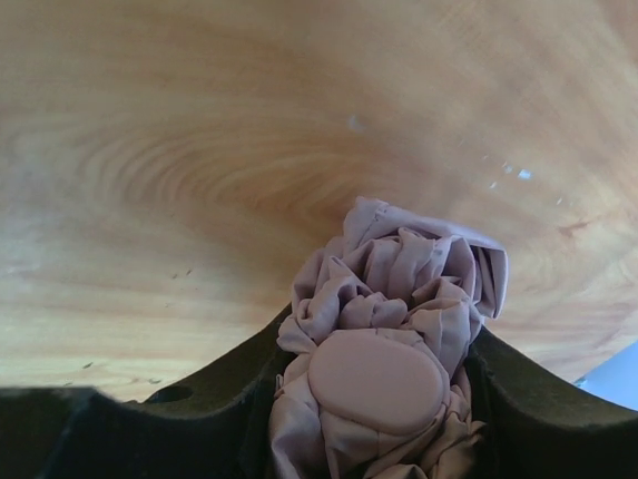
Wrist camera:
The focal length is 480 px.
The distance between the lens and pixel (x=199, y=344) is 0.170 meters.
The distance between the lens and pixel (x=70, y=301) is 0.130 meters.
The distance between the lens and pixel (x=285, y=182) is 0.124 meters.
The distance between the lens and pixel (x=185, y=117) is 0.099 meters.
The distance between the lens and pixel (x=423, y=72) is 0.111 meters.
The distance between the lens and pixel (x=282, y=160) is 0.117 meters.
